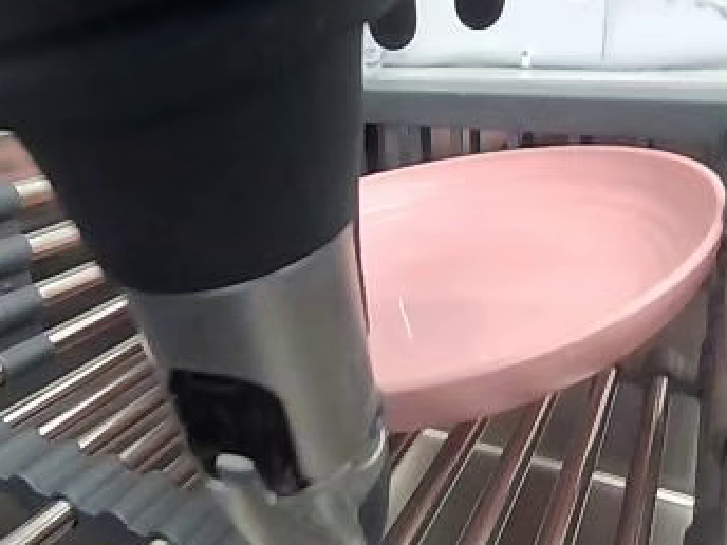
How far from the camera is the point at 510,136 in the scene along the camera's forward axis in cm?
32.3

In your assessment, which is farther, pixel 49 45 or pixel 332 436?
pixel 332 436

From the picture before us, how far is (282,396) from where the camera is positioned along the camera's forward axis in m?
0.068

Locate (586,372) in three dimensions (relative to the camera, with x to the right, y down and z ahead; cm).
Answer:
(4.6, 2.1, 13.4)

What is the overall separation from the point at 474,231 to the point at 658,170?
0.250 feet

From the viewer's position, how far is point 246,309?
6.1 centimetres

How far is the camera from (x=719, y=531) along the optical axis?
0.085 meters

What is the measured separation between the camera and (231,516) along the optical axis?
84 millimetres

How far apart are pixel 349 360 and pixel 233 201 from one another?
0.026m

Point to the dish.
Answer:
[535,271]

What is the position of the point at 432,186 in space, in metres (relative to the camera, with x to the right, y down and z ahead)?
(0.032, -0.039, 0.289)

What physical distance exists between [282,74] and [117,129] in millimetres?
13

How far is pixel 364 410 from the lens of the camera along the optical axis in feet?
0.258

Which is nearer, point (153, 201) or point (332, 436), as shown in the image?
point (153, 201)

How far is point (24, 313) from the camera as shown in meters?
0.222

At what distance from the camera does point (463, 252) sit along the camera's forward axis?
259mm

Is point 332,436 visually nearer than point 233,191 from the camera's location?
No
